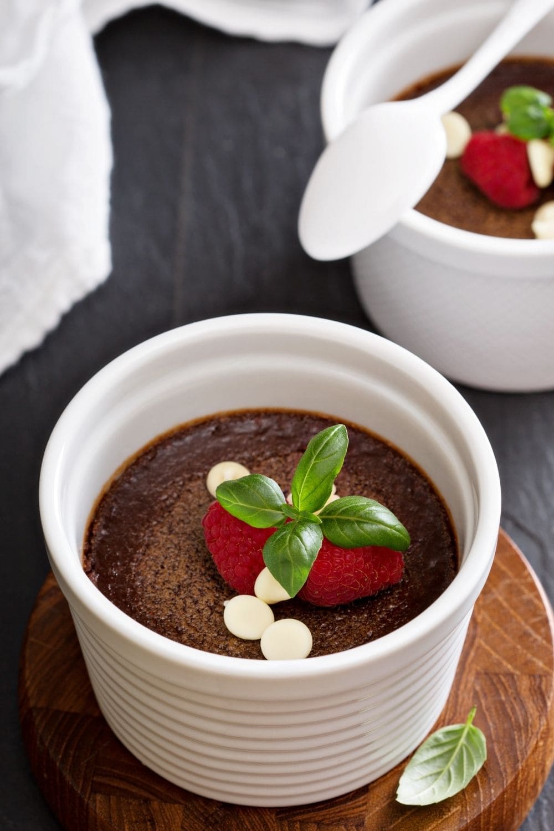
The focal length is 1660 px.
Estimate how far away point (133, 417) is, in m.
0.335
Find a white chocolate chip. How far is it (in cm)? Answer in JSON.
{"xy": [286, 640], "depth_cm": 30.6}
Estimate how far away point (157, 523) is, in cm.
33.3
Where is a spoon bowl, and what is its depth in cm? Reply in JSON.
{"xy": [369, 179], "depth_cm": 38.4}
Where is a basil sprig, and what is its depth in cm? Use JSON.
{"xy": [303, 508], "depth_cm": 30.7}
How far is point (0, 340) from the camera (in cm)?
42.9
